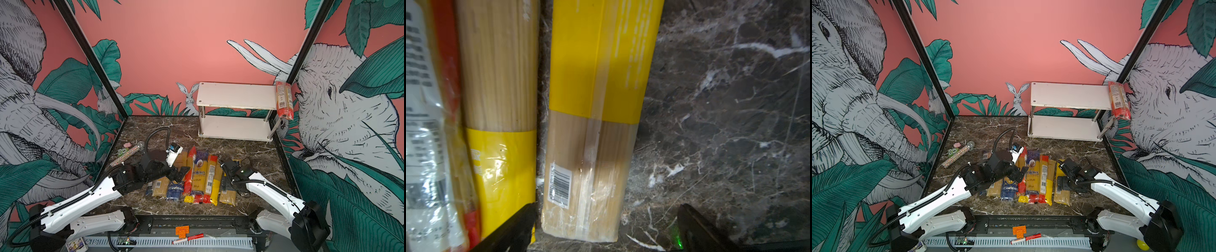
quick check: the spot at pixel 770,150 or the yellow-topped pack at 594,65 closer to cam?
the yellow-topped pack at 594,65

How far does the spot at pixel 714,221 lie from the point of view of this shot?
about 17.5 centimetres

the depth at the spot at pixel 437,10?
about 8.5 centimetres

